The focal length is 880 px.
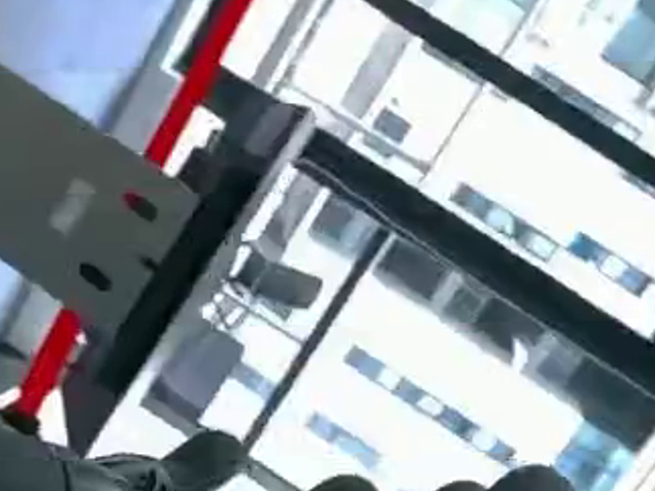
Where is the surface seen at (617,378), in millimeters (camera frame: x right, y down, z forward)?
(1121, 515, 3360)

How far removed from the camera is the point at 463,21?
3.25 m

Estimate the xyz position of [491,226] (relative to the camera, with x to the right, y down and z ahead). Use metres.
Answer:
(0.630, -0.073, 3.367)

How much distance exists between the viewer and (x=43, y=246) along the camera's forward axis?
104.5cm

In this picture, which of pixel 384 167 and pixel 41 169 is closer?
pixel 41 169

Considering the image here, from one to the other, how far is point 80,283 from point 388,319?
2597 millimetres

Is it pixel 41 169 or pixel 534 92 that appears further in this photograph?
pixel 534 92

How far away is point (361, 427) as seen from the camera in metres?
3.65

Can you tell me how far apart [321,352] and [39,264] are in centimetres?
264.3

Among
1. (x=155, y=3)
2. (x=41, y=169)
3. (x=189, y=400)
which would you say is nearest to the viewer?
(x=41, y=169)

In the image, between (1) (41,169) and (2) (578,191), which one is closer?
(1) (41,169)

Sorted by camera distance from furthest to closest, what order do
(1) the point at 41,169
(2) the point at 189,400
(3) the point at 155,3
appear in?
(2) the point at 189,400, (3) the point at 155,3, (1) the point at 41,169

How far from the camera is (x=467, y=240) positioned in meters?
3.37

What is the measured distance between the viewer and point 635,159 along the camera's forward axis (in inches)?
123.91

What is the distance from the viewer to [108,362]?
1001mm

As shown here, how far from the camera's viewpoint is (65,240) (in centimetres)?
104.1

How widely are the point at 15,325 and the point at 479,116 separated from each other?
78.70 inches

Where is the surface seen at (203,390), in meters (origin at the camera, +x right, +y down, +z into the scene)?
(-0.534, 0.628, 3.787)

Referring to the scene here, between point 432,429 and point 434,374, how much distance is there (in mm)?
235

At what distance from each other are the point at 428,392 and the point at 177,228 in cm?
268.5

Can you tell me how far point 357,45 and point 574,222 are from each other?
3.486 ft

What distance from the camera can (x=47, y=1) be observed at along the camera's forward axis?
2.44 meters

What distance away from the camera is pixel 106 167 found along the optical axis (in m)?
1.04
